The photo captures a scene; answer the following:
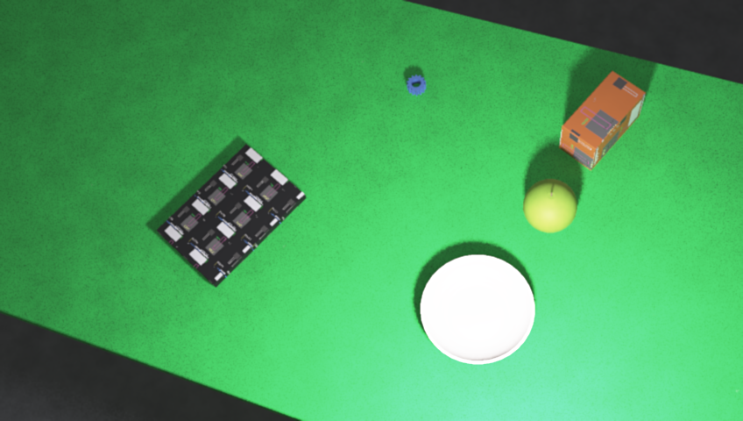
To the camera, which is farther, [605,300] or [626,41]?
[626,41]

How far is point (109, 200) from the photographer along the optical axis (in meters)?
1.630

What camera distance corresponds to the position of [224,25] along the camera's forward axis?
1.738m

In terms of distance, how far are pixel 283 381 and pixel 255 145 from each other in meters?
0.402

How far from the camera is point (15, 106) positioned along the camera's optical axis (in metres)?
1.723

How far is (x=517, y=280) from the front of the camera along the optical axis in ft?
4.808

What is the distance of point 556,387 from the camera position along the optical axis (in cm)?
142.6

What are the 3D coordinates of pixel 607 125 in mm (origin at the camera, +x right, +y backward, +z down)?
(356, -1494, -127)

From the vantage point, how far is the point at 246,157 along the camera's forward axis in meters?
1.614

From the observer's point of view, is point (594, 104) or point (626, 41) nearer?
point (594, 104)

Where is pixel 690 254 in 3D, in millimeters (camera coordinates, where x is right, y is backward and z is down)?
(477, -1480, 66)

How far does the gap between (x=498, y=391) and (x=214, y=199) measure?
1.775 feet

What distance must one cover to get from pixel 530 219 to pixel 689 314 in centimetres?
26.8

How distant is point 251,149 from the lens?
1.619m

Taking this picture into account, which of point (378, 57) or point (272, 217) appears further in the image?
point (378, 57)

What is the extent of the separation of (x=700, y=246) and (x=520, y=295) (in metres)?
0.281

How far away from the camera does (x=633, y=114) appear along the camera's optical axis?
153.9cm
